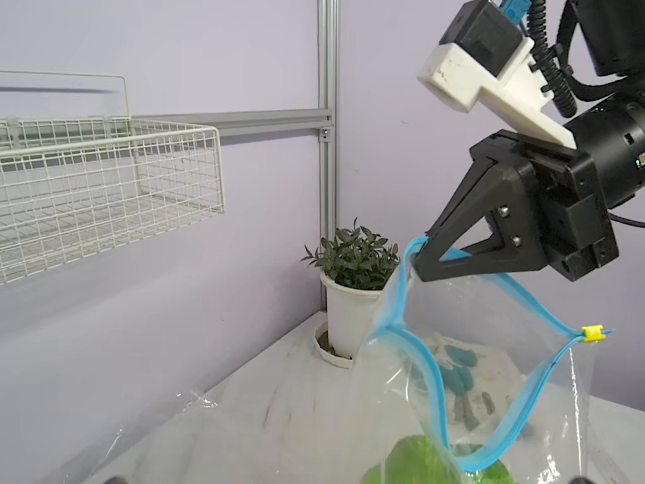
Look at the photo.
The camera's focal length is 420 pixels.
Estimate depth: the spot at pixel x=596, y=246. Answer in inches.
Approximately 9.4 in.
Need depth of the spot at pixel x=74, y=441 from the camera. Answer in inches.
Looks like 21.5 in.
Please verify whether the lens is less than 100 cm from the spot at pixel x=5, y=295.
Yes
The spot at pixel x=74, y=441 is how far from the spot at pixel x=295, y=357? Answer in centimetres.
roughly 35.0 cm
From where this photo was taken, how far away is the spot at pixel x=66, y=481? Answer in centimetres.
About 53.9 cm from the camera.
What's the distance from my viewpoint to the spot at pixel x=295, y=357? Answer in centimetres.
It's roughly 77.8 cm from the lens.
